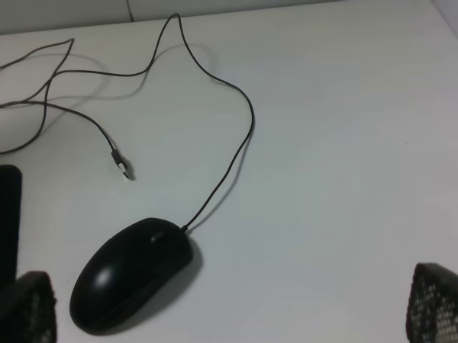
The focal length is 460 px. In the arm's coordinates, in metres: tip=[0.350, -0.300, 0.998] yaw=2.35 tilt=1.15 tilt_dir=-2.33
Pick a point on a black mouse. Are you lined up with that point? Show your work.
Black mouse: pixel (133, 273)
Going straight down, the gripper lands: below the picture
Gap right in the picture ≈ -0.074 m
Gap up in the picture ≈ 0.140 m
Picture right, in the arm's axes = (cos(yaw), sin(yaw)) = (cos(2.35), sin(2.35)) = (-0.703, 0.711)
Picture up, in the arm's axes = (-sin(yaw), cos(yaw)) = (-0.711, -0.703)
Move = gap right × picture right + gap up × picture up = -0.074 × (-0.703, 0.711) + 0.140 × (-0.711, -0.703) = (-0.048, -0.151) m
Goal = tip + move = (0.350, -0.300) + (-0.048, -0.151) = (0.302, -0.451) m
Length of the move = √((-0.048)² + (-0.151)²) = 0.158 m
Lined up (within 0.02 m)? 0.158 ≥ 0.02, so no
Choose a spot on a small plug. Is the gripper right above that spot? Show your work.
Small plug: pixel (124, 168)
Going straight down, the gripper lands: below the picture
Gap right in the picture ≈ -0.101 m
Gap up in the picture ≈ 0.275 m
Picture right, in the arm's axes = (cos(yaw), sin(yaw)) = (cos(2.35), sin(2.35)) = (-0.703, 0.711)
Picture up, in the arm's axes = (-sin(yaw), cos(yaw)) = (-0.711, -0.703)
Move = gap right × picture right + gap up × picture up = -0.101 × (-0.703, 0.711) + 0.275 × (-0.711, -0.703) = (-0.125, -0.265) m
Goal = tip + move = (0.350, -0.300) + (-0.125, -0.265) = (0.225, -0.565) m
Length of the move = √((-0.125)² + (-0.265)²) = 0.293 m
Lined up (within 0.02 m)? 0.293 ≥ 0.02, so no
